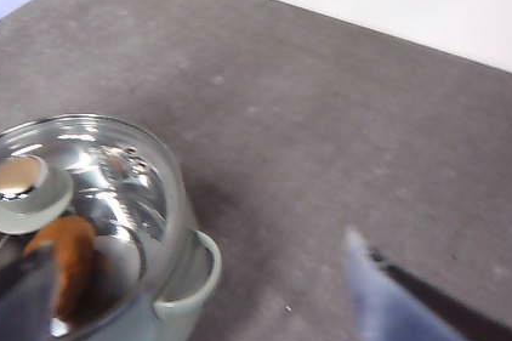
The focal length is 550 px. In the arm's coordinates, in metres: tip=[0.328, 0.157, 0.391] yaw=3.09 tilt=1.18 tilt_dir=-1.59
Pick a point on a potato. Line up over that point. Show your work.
Potato: pixel (66, 256)
Spot straight below the gripper: below the image
Gap right in the image: about -0.140 m
Gap up in the image: about 0.201 m
Image right, in the arm's axes = (cos(yaw), sin(yaw)) = (cos(3.09), sin(3.09)) = (-0.999, 0.052)
Image up, in the arm's axes = (-sin(yaw), cos(yaw)) = (-0.052, -0.999)
Move = gap right * image right + gap up * image up = -0.140 * (-0.999, 0.052) + 0.201 * (-0.052, -0.999) = (0.129, -0.208) m
New position = tip + move = (0.328, 0.157) + (0.129, -0.208) = (0.457, -0.051) m
Distance to move = sqrt(0.129^2 + (-0.208)^2) = 0.245 m
Lined up before moving (within 0.02 m)? 0.245 >= 0.02, so no
